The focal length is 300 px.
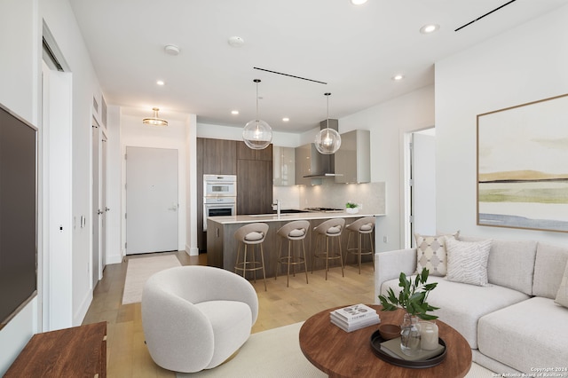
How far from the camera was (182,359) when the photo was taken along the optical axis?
80.2 inches

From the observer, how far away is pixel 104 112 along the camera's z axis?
192 inches

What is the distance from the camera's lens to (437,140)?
11.9 feet

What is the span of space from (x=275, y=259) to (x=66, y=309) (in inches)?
107

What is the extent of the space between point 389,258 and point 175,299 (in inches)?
80.7

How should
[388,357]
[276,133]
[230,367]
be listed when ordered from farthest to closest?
1. [276,133]
2. [230,367]
3. [388,357]

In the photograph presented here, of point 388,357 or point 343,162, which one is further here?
point 343,162

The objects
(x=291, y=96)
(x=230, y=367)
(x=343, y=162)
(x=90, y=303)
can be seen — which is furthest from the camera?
(x=343, y=162)

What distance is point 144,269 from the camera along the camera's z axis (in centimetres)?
502

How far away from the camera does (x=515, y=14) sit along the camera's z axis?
271cm

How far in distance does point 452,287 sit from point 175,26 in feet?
11.5

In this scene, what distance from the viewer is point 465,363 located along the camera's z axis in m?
1.45

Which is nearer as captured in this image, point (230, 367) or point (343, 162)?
point (230, 367)

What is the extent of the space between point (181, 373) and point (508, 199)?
3.27 m

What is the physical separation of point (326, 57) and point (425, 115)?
201 cm

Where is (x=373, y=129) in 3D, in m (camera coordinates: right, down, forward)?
(1.68, -1.13, 5.64)

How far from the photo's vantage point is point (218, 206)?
6551 millimetres

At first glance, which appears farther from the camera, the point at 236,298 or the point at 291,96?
the point at 291,96

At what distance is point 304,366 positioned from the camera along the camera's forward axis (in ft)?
7.28

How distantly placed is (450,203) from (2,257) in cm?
379

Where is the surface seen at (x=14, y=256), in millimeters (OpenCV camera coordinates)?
(-1045, 263, 1161)

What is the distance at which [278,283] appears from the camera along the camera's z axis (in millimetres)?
4262

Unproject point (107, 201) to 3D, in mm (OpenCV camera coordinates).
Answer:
(-3181, 232, 5406)
